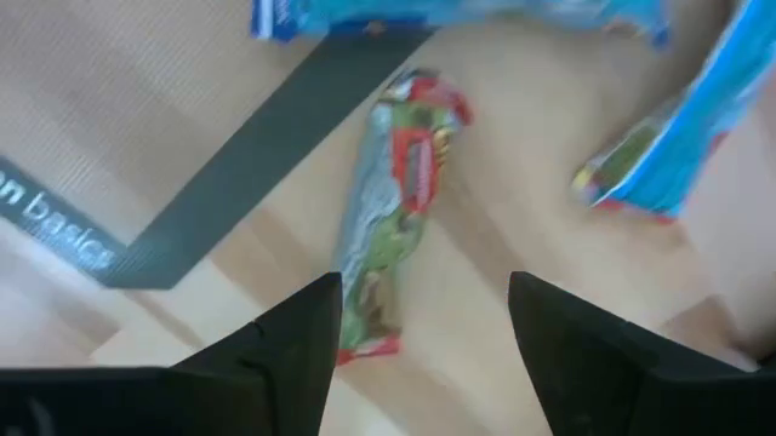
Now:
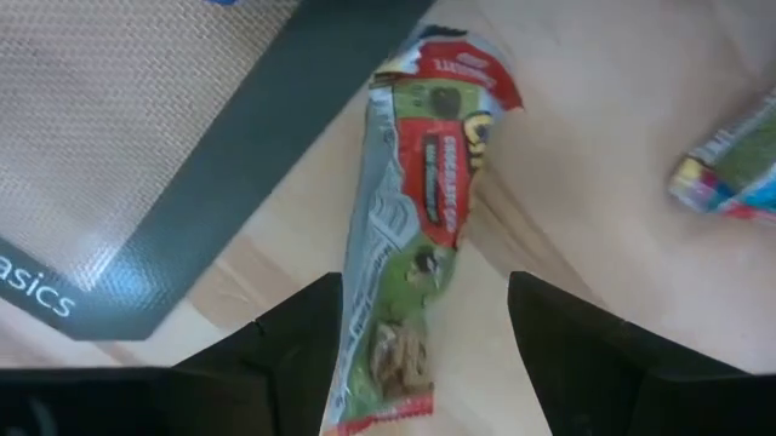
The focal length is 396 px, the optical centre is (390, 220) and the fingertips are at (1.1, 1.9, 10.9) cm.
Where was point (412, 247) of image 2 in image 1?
[395, 215]
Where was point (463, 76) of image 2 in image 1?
[435, 98]
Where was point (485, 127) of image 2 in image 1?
[449, 135]
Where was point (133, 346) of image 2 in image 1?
[159, 295]
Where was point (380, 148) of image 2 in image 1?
[376, 146]
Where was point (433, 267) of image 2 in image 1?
[409, 229]
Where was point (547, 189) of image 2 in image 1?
[489, 181]
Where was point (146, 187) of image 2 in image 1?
[187, 164]
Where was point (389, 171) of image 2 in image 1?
[382, 162]
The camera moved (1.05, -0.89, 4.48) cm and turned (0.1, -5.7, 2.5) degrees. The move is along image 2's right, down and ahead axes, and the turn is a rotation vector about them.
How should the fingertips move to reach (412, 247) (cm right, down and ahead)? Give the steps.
Match in image 1: (395, 215)
Lens distortion: small
Without the rotation = (395, 215) rotated by (-0.1, 5.7, -2.5) degrees = (434, 215)
Disparity in y = 215 - 247 = -32 px
Pixels from centre = 215 - 220 = -5 px
Depth = (focal length · move down - pixels from centre · move ahead) / disparity = (396 · (-0.89) - (-5) · 4.48) / (-32) = (-352.44 - (-22.4)) / (-32) = -330.04 / (-32) = 10.3 cm
Right of the camera = (x - centre x) · depth / focal length = (412 - 390) · 10.3 / 396 = 0.6 cm
Down from the camera = (y - centre y) · depth / focal length = (247 - 220) · 10.3 / 396 = 0.7 cm
Offset = (right, down, depth) - fingertips = (0.6, 0.7, 10.3) - (1.1, 1.9, 10.9) = (-0.5, -1.2, -0.6) cm
Between the fingers? maybe
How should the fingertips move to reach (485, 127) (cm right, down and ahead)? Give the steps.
Match in image 1: (449, 135)
Lens distortion: small
Without the rotation = (449, 135) rotated by (-0.1, 5.7, -2.5) degrees = (486, 131)
Disparity in y = 131 - 127 = 4 px, too small to triangulate
Estimated depth ≈ 10.0 cm
Right of the camera = (x - centre x) · depth / focal length = (485 - 390) · 10.0 / 396 = 2.4 cm
Down from the camera = (y - centre y) · depth / focal length = (127 - 220) · 10.0 / 396 = -2.3 cm
Offset = (right, down, depth) - fingertips = (2.4, -2.3, 10.0) - (1.1, 1.9, 10.9) = (1.3, -4.2, -0.9) cm
Between the fingers? no
